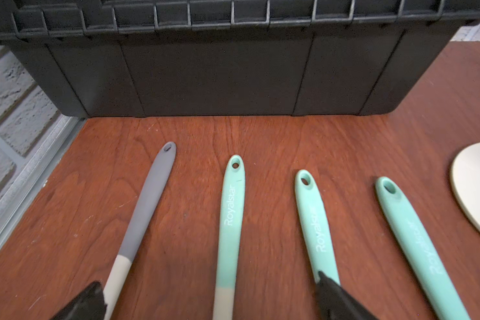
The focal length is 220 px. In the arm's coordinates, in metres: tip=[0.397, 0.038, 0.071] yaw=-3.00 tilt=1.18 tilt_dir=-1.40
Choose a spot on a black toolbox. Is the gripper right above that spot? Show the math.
Black toolbox: at (138, 39)
Spot straight below the gripper: (218, 309)
Offset right in the picture ≈ -0.060 m
Offset up in the picture ≈ 0.170 m
Picture right, in the arm's axes = (cos(yaw), sin(yaw)) = (cos(-3.00), sin(-3.00)) = (-0.990, -0.141)
Picture up, in the arm's axes = (-sin(yaw), cos(yaw)) = (0.141, -0.990)
Move = offset right * picture right + offset up * picture up = -0.060 * (-0.990, -0.141) + 0.170 * (0.141, -0.990) = (0.083, -0.160) m
New position = tip + move = (0.397, 0.038) + (0.083, -0.160) = (0.480, -0.122) m
Length of the move = sqrt(0.083^2 + (-0.160)^2) = 0.180 m
Lined up (within 0.02 m)? 0.180 >= 0.02, so no
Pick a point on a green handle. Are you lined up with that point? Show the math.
Green handle: at (233, 187)
Spot straight below the gripper: (218, 309)
Offset right in the picture ≈ 0.015 m
Offset up in the picture ≈ 0.083 m
Picture right, in the arm's axes = (cos(yaw), sin(yaw)) = (cos(-3.00), sin(-3.00)) = (-0.990, -0.141)
Picture up, in the arm's axes = (-sin(yaw), cos(yaw)) = (0.141, -0.990)
Move = offset right * picture right + offset up * picture up = 0.015 * (-0.990, -0.141) + 0.083 * (0.141, -0.990) = (-0.003, -0.084) m
New position = tip + move = (0.397, 0.038) + (-0.003, -0.084) = (0.394, -0.046) m
Length of the move = sqrt((-0.003)^2 + (-0.084)^2) = 0.084 m
Lined up (within 0.02 m)? 0.084 >= 0.02, so no
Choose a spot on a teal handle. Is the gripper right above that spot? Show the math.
Teal handle: at (408, 229)
Spot straight below the gripper: (218, 309)
Offset right in the picture ≈ 0.140 m
Offset up in the picture ≈ 0.045 m
Picture right, in the arm's axes = (cos(yaw), sin(yaw)) = (cos(-3.00), sin(-3.00)) = (-0.990, -0.141)
Picture up, in the arm's axes = (-sin(yaw), cos(yaw)) = (0.141, -0.990)
Move = offset right * picture right + offset up * picture up = 0.140 * (-0.990, -0.141) + 0.045 * (0.141, -0.990) = (-0.132, -0.064) m
New position = tip + move = (0.397, 0.038) + (-0.132, -0.064) = (0.265, -0.026) m
Length of the move = sqrt((-0.132)^2 + (-0.064)^2) = 0.147 m
Lined up (within 0.02 m)? 0.147 >= 0.02, so no
